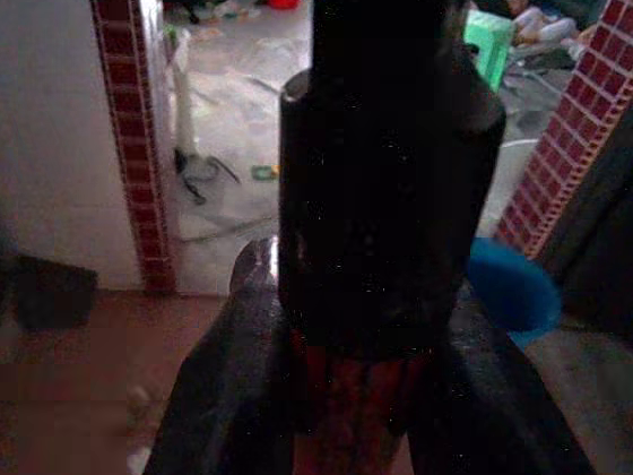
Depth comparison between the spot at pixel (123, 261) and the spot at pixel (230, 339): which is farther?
spot at pixel (123, 261)

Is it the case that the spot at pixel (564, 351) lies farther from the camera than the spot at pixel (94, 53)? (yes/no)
yes

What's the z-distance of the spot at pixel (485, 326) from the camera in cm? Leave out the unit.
6.6

